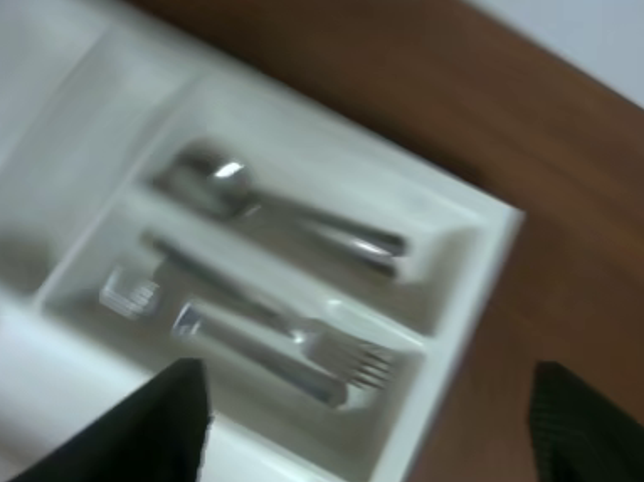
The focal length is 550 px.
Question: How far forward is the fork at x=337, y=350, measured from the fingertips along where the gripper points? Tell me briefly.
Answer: 24.3 cm ahead.

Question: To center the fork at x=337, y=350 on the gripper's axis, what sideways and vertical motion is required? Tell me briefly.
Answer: You'd move 2.1 cm left and 20.5 cm down.

